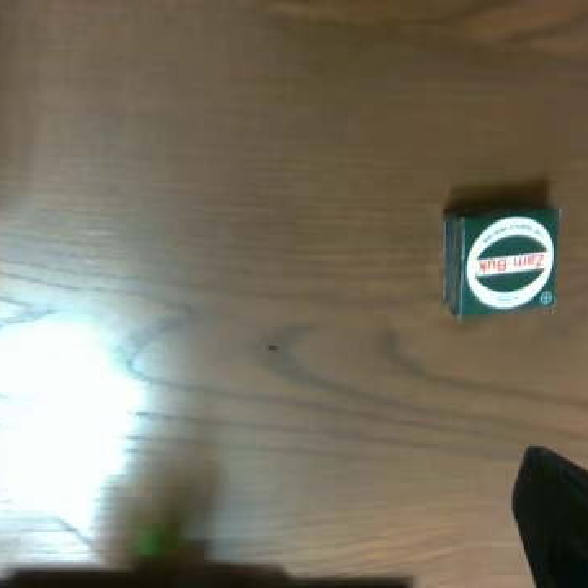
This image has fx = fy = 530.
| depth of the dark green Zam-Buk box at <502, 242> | 12.4 inches |
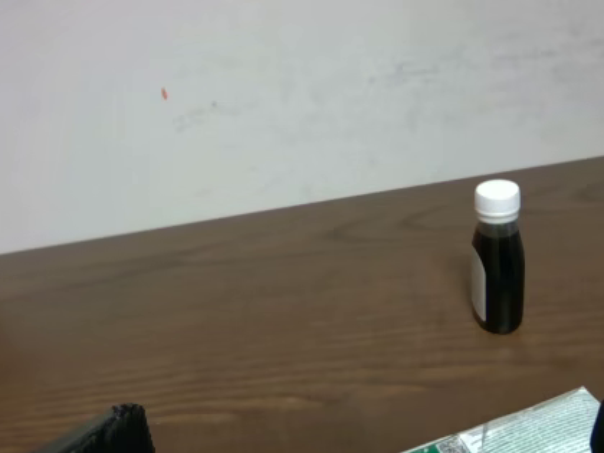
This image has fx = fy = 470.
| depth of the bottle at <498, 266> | 13.0 inches |
